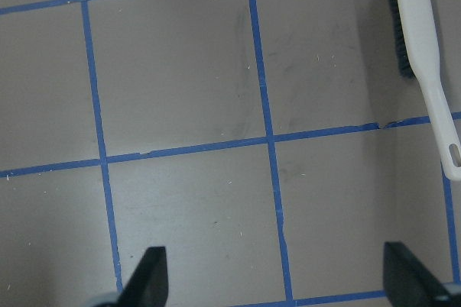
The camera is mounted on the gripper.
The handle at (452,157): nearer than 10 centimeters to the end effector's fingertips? no
